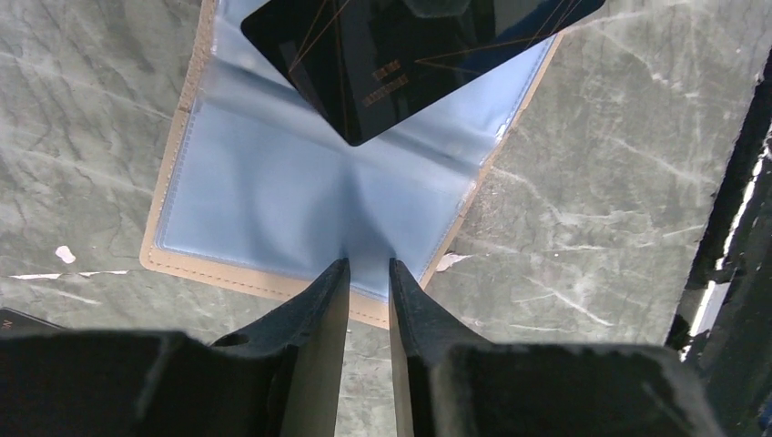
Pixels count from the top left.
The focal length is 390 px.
How far ahead along the tool axis is the black card @ <373, 56> from the TCP, in mm? Tell me briefly.

The axial distance from the jaws to the black card @ <373, 56> is 30 millimeters.

